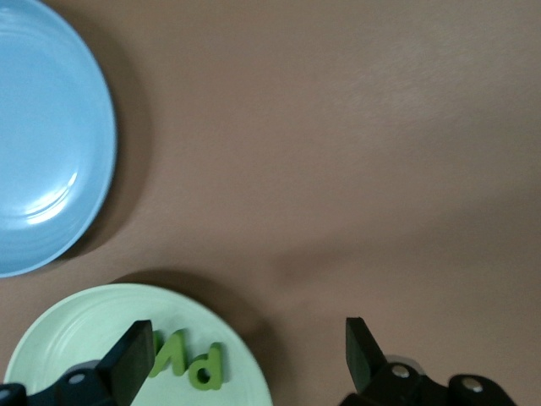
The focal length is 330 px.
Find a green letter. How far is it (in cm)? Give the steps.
Position in the image: (205, 368)
Edges: (189, 367), (222, 366)
Size in the image = sqrt((222 - 189)^2 + (367 - 366)^2) = 33 px
True size ≈ 2.5 cm
Distance from the camera = focal length * true size / size in the image = 330 * 2.5 / 33 = 25.0 cm
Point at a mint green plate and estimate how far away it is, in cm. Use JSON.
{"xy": [78, 330], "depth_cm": 24.7}
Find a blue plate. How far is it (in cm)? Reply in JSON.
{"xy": [57, 116], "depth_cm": 24.1}
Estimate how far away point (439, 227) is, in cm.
22.5
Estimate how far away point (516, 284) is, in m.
0.22
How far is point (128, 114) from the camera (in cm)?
24.1
